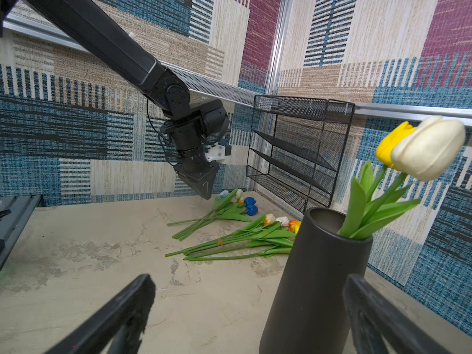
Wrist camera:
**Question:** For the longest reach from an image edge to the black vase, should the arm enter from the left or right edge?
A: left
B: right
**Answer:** A

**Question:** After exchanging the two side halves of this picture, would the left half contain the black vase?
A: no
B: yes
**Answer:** B

